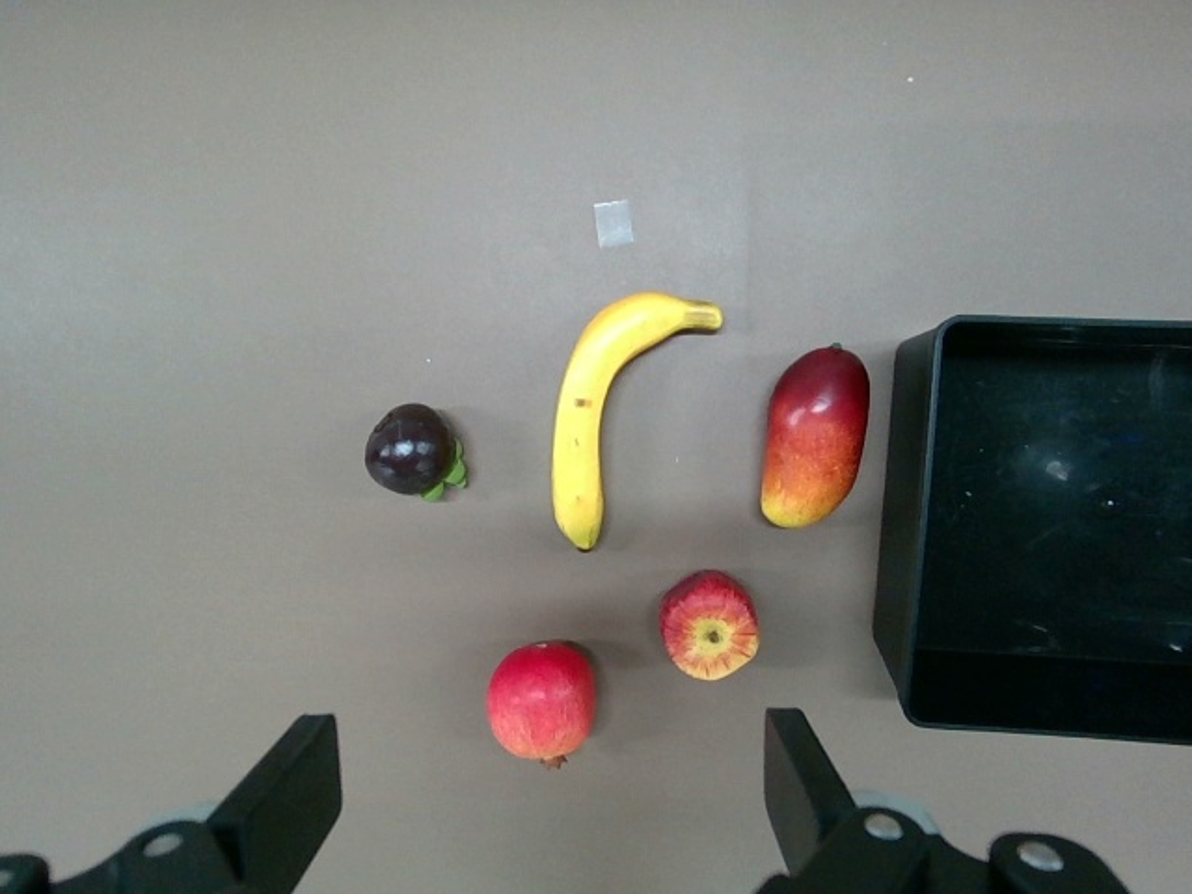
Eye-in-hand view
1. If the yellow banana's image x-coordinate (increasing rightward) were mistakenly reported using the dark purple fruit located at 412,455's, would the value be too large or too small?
too small
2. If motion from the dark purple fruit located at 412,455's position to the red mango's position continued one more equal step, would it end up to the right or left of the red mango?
right
